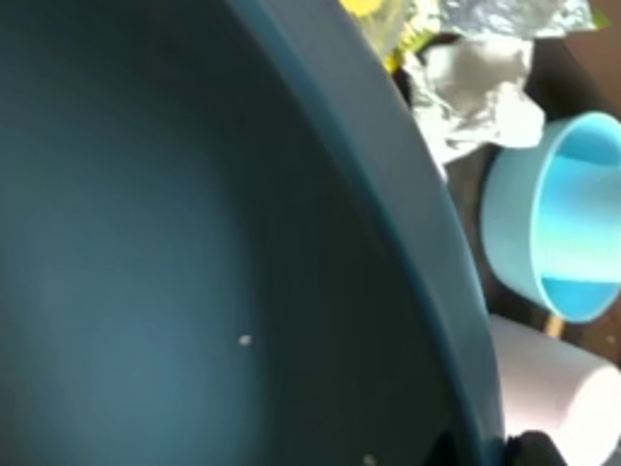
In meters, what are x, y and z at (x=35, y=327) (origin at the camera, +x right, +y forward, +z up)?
(-0.049, 0.158, -0.017)

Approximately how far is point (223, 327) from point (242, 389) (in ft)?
0.038

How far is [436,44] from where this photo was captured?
39.6cm

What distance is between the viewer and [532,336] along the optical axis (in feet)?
1.379

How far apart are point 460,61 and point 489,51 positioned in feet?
0.058

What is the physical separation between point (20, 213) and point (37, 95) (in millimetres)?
23

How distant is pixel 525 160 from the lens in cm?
41.0

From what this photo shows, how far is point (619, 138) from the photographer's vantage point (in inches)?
17.37

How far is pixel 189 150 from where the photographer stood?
12.9 centimetres

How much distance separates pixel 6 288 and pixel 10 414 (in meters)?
0.026

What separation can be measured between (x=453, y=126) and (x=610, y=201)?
0.331 ft

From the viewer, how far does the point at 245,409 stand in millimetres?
142

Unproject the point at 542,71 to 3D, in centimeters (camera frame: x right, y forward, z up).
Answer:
(14.0, 45.7, 9.8)

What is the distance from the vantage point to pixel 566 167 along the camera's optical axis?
1.381 ft

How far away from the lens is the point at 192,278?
139 millimetres

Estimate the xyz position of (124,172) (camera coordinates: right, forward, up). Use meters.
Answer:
(-0.029, 0.137, 0.010)

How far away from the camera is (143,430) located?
15.4cm
